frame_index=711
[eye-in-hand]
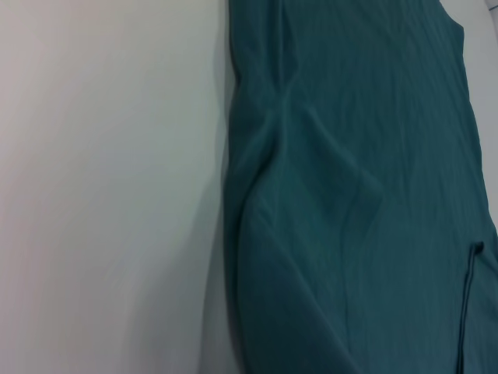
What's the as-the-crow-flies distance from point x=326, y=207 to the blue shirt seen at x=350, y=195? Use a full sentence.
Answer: Measured point to point, point x=326, y=207 and the blue shirt seen at x=350, y=195 are 0.8 in apart.
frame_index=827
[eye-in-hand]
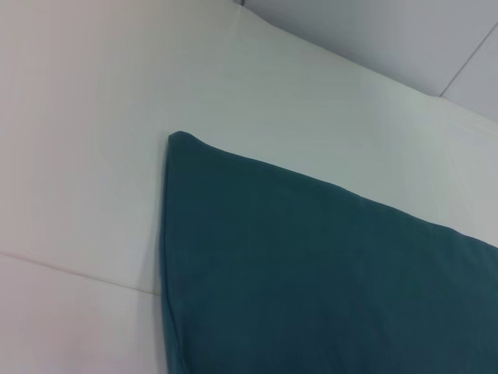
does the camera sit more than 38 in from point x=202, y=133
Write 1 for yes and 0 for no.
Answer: 0
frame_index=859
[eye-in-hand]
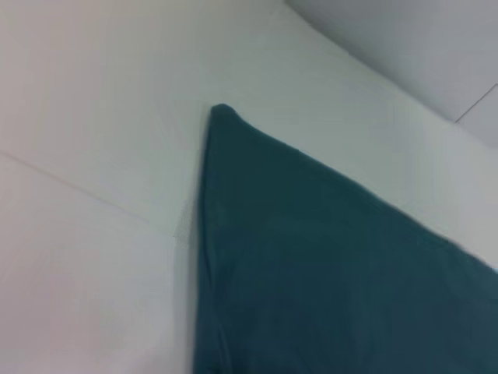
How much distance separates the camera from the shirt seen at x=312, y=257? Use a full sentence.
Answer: The distance from the camera to the shirt seen at x=312, y=257 is 14.8 in.
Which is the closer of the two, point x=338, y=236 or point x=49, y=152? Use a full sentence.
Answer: Of point x=338, y=236 and point x=49, y=152, the lower depth value goes to point x=49, y=152.
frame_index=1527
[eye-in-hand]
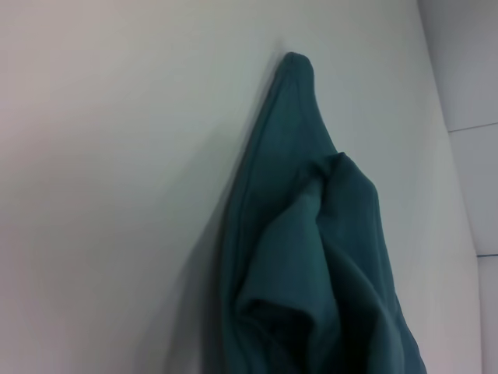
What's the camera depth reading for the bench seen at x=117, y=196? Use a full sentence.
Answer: The z-distance from the camera to the bench seen at x=117, y=196 is 5.9 in.
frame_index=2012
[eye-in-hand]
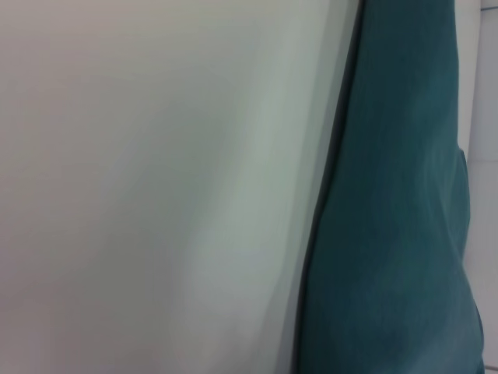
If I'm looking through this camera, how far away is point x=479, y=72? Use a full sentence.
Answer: Along the camera's viewing axis, point x=479, y=72 is 39.4 in out.
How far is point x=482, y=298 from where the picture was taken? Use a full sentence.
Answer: The photo places point x=482, y=298 at a depth of 31.6 in.
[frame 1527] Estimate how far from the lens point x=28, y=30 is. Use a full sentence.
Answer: The distance between the lens and point x=28, y=30 is 5.1 in.
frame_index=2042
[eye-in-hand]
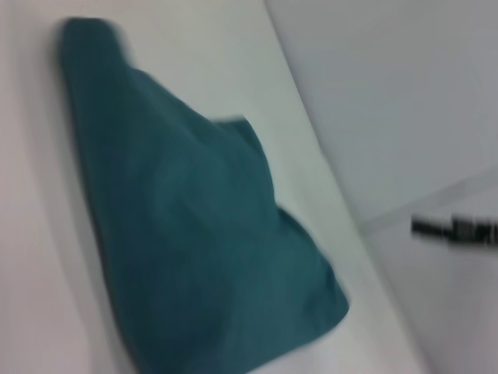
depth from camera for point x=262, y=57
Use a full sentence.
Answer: Seen from the camera, point x=262, y=57 lies at a depth of 32.4 in.
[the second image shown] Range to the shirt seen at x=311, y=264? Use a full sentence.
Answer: The photo places the shirt seen at x=311, y=264 at a depth of 15.1 in.
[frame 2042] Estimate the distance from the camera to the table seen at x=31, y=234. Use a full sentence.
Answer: The camera is separated from the table seen at x=31, y=234 by 9.0 in.
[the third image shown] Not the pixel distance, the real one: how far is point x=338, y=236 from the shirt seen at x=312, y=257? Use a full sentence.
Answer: The segment joining point x=338, y=236 and the shirt seen at x=312, y=257 has a length of 2.0 in.
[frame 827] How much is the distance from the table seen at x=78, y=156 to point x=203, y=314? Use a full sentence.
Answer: The segment joining the table seen at x=78, y=156 and point x=203, y=314 has a length of 6.2 in.
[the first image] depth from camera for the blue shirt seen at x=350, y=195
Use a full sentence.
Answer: The depth of the blue shirt seen at x=350, y=195 is 11.8 in.
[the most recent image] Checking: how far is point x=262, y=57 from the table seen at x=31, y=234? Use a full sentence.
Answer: Measured point to point, point x=262, y=57 and the table seen at x=31, y=234 are 25.9 in apart.
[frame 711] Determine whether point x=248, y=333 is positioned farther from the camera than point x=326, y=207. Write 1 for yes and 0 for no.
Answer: 0
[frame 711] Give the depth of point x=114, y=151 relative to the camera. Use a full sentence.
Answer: From where the picture was taken, point x=114, y=151 is about 7.3 in away.
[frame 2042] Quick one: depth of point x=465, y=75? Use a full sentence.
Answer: Point x=465, y=75 has a depth from the camera of 34.2 in.
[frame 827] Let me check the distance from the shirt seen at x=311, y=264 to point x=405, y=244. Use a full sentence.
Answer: The straight-line distance between the shirt seen at x=311, y=264 and point x=405, y=244 is 5.1 in.
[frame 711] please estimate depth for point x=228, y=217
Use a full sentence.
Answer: The z-distance from the camera to point x=228, y=217 is 8.9 in.
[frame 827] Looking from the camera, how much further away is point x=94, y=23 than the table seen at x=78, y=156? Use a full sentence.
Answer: Depth-wise, point x=94, y=23 exceeds the table seen at x=78, y=156 by 6.2 in.
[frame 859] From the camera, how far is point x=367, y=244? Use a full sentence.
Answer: In camera coordinates, point x=367, y=244 has a depth of 17.0 in.
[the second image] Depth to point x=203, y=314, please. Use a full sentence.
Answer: The camera's distance to point x=203, y=314 comes out to 12.0 in.
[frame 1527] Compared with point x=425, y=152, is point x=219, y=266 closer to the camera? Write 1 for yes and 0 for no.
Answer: 1
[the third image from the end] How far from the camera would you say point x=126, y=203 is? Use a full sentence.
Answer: The camera sees point x=126, y=203 at a depth of 6.1 in.
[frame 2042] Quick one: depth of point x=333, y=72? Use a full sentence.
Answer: From the lens, point x=333, y=72 is about 39.6 in away.
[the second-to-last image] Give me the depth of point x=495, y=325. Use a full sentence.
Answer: Point x=495, y=325 lies at roughly 30.5 in from the camera.
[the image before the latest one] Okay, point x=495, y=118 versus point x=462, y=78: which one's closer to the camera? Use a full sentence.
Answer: Of point x=495, y=118 and point x=462, y=78, the lower depth value goes to point x=462, y=78.
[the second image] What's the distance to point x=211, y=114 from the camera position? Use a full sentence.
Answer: Point x=211, y=114 sits 19.1 in from the camera.
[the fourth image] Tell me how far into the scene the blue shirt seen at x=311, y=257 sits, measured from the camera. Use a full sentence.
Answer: Looking through the camera, the blue shirt seen at x=311, y=257 is about 7.8 in away.
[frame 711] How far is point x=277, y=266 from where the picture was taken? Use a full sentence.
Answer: From the look of it, point x=277, y=266 is 8.5 in from the camera.
